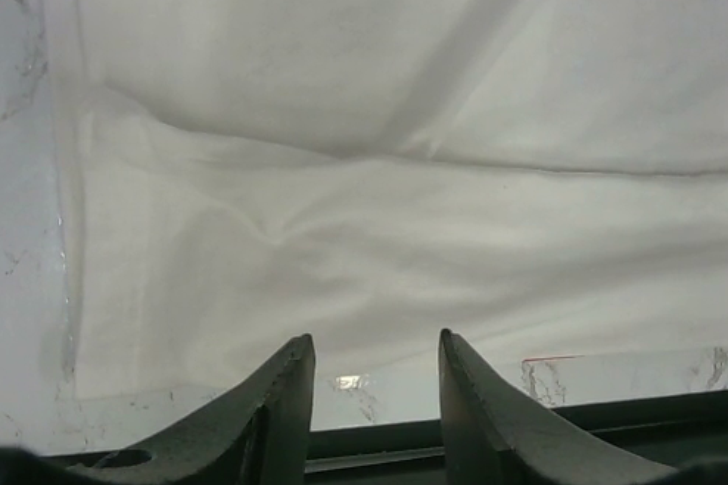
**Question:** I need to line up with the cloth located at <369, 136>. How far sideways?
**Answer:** Left: 3 mm

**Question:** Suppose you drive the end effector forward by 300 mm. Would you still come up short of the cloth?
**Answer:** No

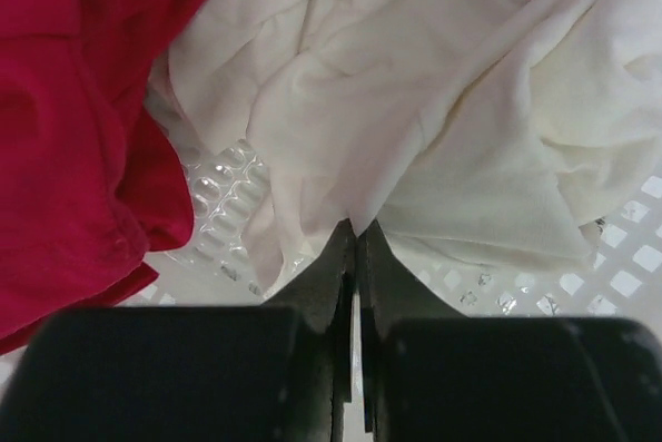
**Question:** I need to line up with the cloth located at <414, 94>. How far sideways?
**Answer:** Right: 20 mm

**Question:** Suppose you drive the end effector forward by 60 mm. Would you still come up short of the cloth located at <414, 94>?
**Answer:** No

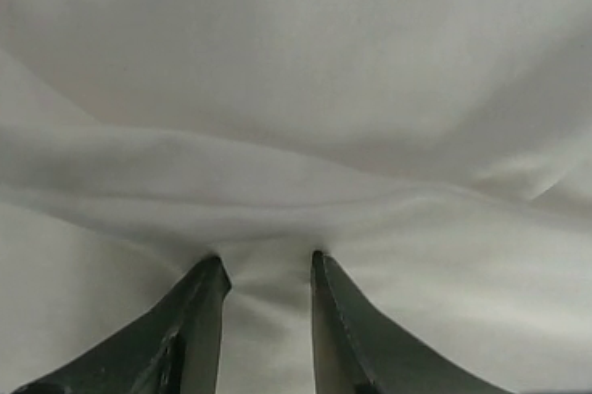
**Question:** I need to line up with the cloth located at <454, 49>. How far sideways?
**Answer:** Right: 42 mm

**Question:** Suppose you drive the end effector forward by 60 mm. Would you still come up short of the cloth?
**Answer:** No

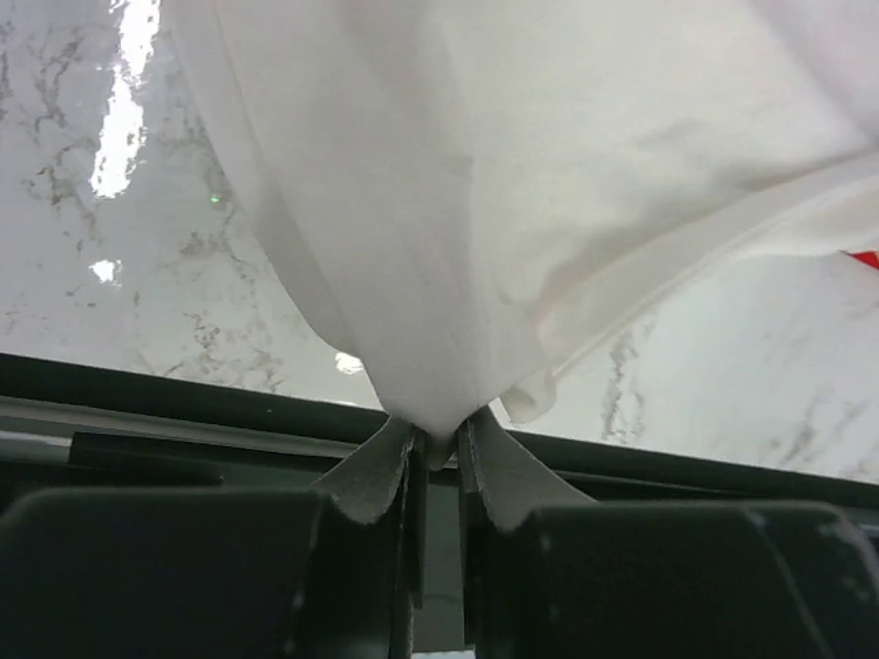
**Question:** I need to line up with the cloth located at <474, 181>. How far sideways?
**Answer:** Right: 11 mm

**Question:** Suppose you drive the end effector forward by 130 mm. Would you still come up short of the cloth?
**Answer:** No

